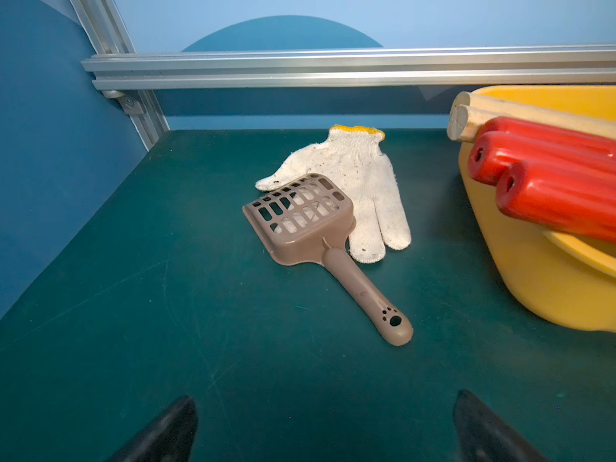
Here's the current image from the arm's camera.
1. Is the spot at pixel (163, 345) less than 300 millimetres from the camera? Reply YES or NO.
YES
2. So how far away from us is the spot at pixel (532, 142) in this picture in millimeters?
143 millimetres
3. how far away is the spot at pixel (319, 105) from the camera in this shot
I need it in millimeters.
373 millimetres
4. Distance between the spot at pixel (532, 142) and the spot at pixel (376, 343) please
I need it in millimeters.
146 millimetres
